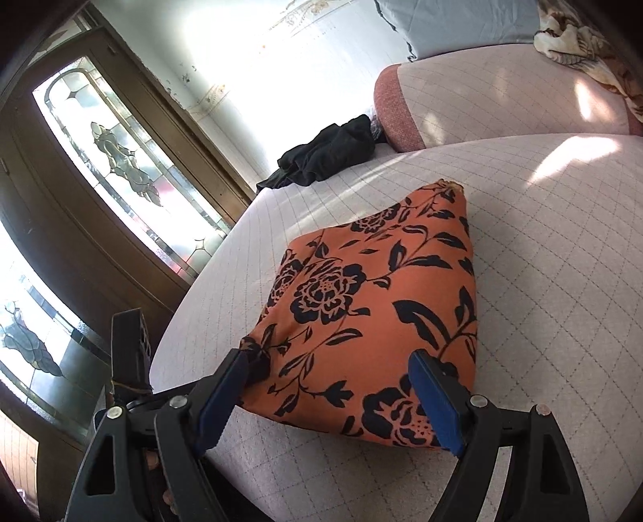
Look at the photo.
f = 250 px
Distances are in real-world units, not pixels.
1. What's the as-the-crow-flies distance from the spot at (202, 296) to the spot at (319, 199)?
368 millimeters
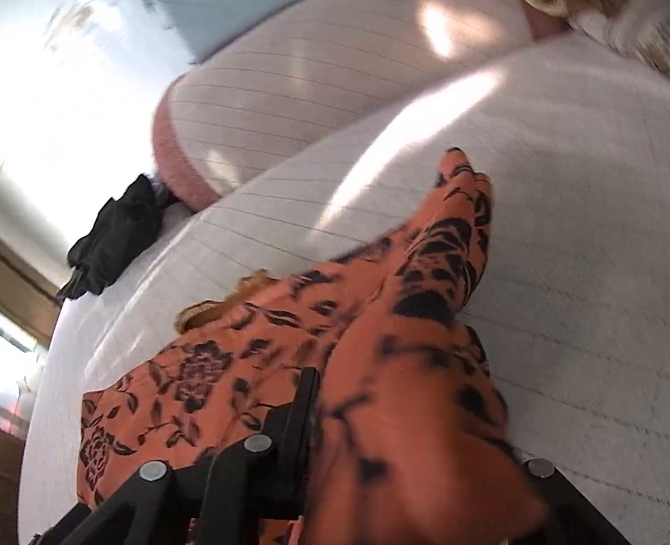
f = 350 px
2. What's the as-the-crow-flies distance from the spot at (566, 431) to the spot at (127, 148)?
1052 millimeters
